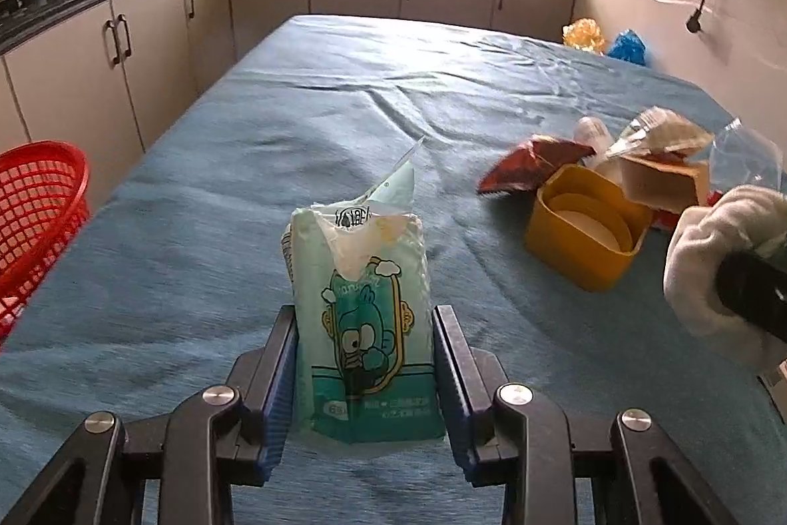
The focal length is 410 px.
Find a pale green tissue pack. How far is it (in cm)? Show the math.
Position in the image: (364, 301)
Edges: (294, 309), (430, 297)
Size in pixels = sqrt((430 - 294)**2 + (309 - 297)**2) = 137 px
True size ~ 3.8 cm
Distance from the camera = focal length * true size / size in pixels = 410 * 3.8 / 137 = 11.4 cm
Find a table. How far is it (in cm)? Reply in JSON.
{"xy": [211, 141], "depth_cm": 28.1}
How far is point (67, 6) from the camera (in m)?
0.680
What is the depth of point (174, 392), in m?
0.139
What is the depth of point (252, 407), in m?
0.075
